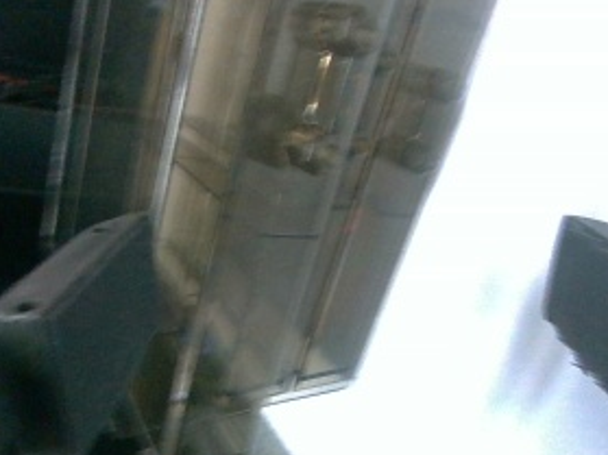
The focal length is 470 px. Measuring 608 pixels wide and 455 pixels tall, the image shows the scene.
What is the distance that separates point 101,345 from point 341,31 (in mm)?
104

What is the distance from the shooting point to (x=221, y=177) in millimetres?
131

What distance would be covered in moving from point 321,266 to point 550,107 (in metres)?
0.092

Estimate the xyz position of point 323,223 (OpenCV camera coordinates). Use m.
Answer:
(0.007, -0.002, 0.161)

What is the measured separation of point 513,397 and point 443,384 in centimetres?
2.7

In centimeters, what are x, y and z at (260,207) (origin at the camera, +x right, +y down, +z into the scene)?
(-1.3, -0.6, 14.2)

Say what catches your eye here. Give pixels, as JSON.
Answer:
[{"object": "box", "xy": [306, 168]}]

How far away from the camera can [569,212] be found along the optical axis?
145 mm

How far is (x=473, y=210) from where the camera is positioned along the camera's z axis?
0.169m

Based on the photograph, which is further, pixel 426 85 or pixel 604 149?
pixel 426 85

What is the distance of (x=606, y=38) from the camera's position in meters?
0.137

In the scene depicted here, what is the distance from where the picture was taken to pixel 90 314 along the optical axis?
70 millimetres

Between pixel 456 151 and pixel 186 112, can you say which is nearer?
pixel 186 112

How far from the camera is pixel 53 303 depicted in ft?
0.205

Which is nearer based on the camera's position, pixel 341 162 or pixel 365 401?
pixel 341 162

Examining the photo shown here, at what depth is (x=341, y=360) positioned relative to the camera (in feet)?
0.662

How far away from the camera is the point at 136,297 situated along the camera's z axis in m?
0.086

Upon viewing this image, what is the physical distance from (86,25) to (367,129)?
13.6 cm
